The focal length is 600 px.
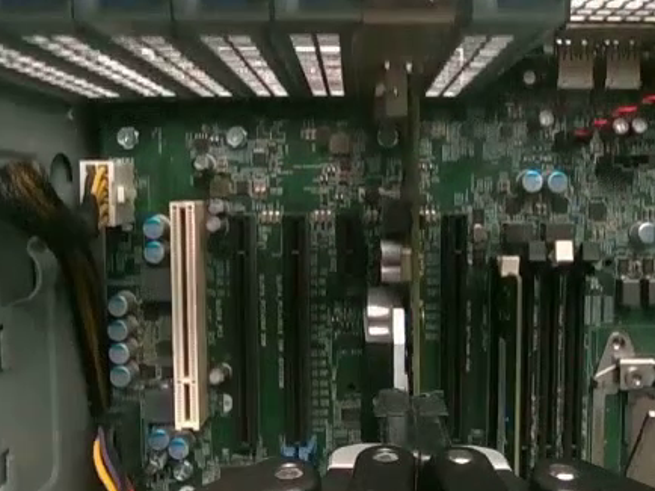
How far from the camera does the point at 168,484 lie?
24.4cm

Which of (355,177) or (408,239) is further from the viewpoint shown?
(355,177)

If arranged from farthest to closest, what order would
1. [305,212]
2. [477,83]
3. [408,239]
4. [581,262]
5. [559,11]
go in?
[305,212]
[581,262]
[477,83]
[408,239]
[559,11]

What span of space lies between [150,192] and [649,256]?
199 millimetres

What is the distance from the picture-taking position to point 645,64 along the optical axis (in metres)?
0.210

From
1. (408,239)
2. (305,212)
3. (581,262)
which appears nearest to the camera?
(408,239)

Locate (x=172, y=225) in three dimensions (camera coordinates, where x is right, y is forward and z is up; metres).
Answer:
(-0.056, 0.223, 0.007)

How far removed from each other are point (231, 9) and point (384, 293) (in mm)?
88

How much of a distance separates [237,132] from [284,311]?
7.2 cm

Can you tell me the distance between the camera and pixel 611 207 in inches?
8.96

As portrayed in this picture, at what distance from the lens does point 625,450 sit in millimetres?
233

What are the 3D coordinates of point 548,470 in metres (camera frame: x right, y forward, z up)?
(0.038, 0.101, -0.039)

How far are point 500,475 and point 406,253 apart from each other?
78mm

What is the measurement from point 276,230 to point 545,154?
0.360 ft

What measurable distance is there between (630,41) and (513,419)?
0.150 m

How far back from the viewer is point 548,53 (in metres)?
0.206

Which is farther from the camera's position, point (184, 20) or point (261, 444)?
point (261, 444)

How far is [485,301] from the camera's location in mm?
232

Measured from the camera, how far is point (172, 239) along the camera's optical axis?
224 mm

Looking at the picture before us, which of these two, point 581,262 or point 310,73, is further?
point 581,262

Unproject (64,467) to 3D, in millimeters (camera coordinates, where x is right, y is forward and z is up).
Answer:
(-94, 222, -80)

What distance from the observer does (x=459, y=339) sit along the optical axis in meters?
0.231

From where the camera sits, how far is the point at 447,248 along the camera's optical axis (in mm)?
228
